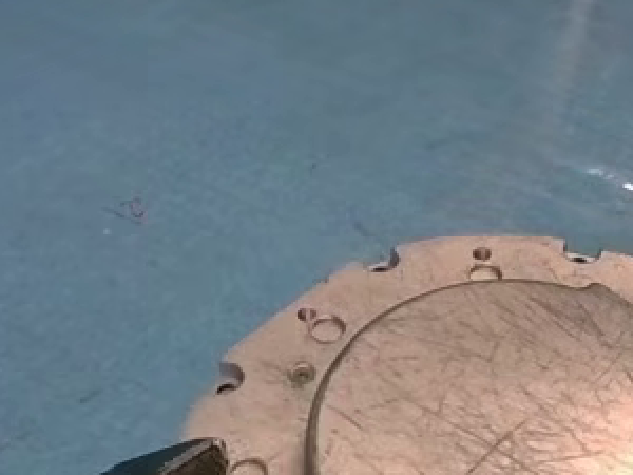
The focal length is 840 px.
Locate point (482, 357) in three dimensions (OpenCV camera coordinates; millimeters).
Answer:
(23, 16, 111)

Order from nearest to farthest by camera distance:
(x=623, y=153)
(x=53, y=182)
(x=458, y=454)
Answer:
1. (x=458, y=454)
2. (x=53, y=182)
3. (x=623, y=153)

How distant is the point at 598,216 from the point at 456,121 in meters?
0.07

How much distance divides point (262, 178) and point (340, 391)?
0.15 metres

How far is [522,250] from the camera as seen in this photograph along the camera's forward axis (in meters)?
0.14

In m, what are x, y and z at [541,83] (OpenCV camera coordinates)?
(0.094, -0.064, 0.349)

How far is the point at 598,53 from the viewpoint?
387 mm

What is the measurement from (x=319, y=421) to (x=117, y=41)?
24.6 cm

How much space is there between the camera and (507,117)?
12.49 inches

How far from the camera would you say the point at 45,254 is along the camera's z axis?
0.21m

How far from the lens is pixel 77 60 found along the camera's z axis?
30.2cm

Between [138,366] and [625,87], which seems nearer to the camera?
[138,366]

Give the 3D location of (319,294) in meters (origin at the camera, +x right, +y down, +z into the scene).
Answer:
(0.001, 0.009, 0.132)

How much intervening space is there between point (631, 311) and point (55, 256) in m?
0.14

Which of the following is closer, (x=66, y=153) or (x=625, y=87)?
(x=66, y=153)

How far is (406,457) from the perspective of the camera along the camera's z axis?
0.10 metres

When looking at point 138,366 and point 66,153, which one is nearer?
point 138,366

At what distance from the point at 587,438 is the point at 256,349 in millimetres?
50

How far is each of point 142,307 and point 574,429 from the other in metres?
0.12

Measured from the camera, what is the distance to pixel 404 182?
0.27 meters

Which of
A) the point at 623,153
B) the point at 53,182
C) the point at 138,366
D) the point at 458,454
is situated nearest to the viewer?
the point at 458,454

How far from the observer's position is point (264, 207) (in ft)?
0.79

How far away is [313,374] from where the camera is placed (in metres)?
0.12
